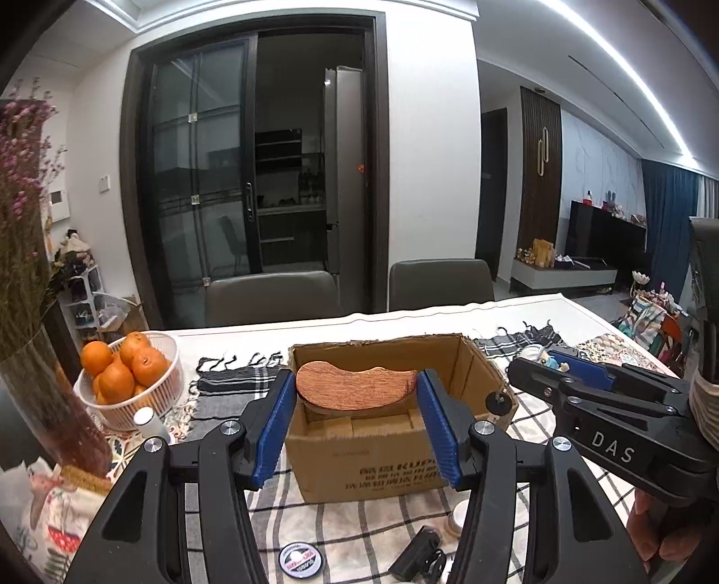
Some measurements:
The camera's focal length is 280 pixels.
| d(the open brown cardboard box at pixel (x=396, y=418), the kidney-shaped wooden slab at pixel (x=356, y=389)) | 0.32 meters |
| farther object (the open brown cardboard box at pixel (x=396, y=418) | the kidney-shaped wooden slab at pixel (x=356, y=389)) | The open brown cardboard box |
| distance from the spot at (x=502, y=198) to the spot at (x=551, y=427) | 3.01 meters |
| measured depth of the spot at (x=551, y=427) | 0.35 meters |
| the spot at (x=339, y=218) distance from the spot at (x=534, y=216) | 2.19 meters |
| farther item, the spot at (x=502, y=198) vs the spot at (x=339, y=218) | The spot at (x=502, y=198) |
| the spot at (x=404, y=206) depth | 1.45 meters |
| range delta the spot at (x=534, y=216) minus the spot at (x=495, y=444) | 2.33 meters |
